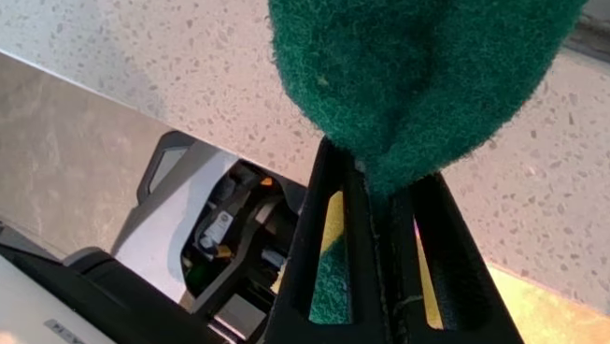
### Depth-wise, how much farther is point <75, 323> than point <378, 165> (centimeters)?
29.5 centimetres.

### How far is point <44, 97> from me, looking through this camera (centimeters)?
150.5 centimetres.

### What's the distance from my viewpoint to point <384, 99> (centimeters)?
10.1 centimetres.

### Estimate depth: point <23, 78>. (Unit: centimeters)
151.3 centimetres.

